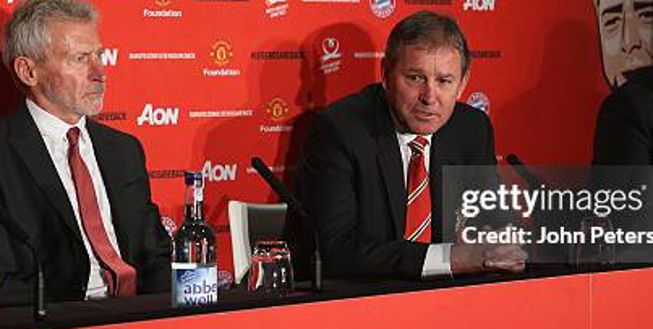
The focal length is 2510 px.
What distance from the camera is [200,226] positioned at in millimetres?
5154

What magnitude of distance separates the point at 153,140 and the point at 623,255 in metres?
2.71

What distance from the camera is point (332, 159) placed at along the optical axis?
6684 millimetres

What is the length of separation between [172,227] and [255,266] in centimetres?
312

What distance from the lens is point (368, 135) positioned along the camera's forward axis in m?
6.80

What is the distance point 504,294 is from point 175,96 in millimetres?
3474

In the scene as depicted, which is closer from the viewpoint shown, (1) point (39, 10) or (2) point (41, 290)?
(2) point (41, 290)

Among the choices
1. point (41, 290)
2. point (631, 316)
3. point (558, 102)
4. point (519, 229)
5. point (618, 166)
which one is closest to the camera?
point (41, 290)

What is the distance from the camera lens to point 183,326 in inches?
171

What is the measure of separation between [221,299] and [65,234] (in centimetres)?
182

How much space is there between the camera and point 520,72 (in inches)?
387

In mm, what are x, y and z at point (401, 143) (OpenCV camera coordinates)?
(207, -59, 6978)

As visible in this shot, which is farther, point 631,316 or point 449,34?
point 449,34

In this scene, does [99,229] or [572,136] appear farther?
[572,136]

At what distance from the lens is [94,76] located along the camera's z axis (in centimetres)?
690

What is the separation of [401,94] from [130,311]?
2.50 m

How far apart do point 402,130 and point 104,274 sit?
0.93 metres

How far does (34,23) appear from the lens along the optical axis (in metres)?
6.91

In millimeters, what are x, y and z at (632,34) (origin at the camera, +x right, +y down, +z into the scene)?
(1251, -530, 10247)

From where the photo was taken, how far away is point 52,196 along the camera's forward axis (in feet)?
21.7

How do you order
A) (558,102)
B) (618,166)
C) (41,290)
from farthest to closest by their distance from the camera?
(558,102), (618,166), (41,290)

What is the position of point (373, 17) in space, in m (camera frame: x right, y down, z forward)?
(0.17, -0.54, 9.12)

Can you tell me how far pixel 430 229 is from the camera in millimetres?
6883
